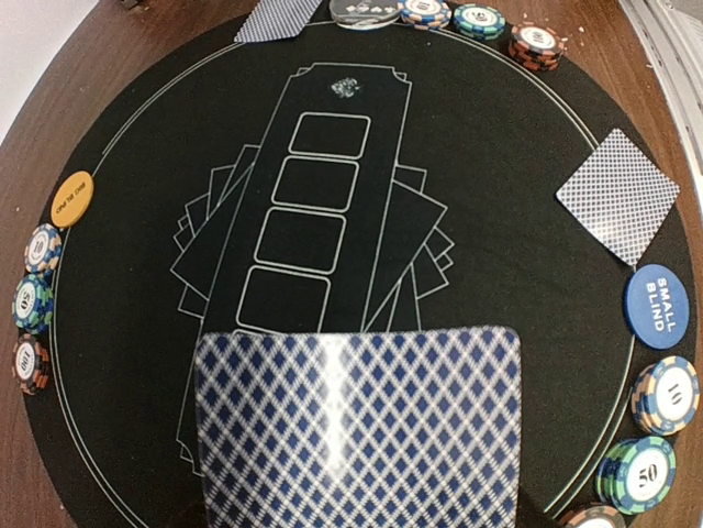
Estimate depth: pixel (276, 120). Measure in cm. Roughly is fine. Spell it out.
Twenty-two centimetres
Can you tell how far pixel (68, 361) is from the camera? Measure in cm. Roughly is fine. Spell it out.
Nineteen centimetres
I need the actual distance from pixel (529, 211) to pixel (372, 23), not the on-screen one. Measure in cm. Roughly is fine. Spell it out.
Nineteen centimetres
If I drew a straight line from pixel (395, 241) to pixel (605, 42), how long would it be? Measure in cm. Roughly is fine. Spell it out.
Twenty-seven centimetres
